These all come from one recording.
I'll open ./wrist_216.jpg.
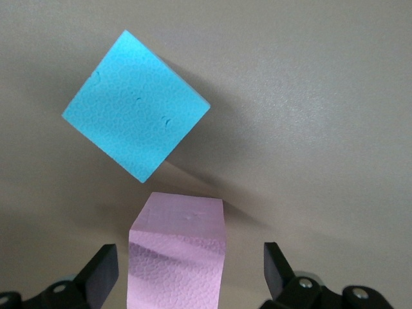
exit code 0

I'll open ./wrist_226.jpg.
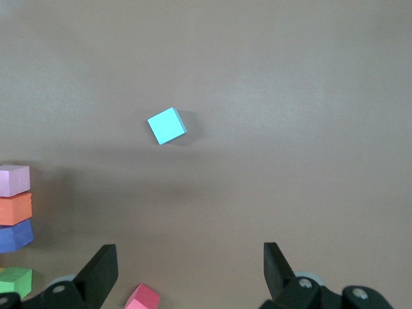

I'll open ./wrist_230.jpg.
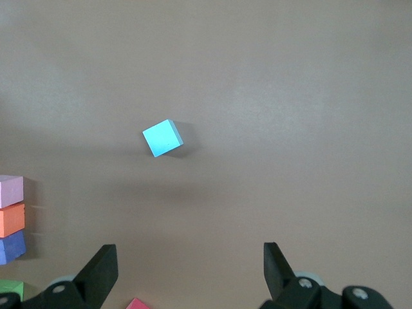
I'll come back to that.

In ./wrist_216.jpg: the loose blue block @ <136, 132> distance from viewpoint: 13.4 cm
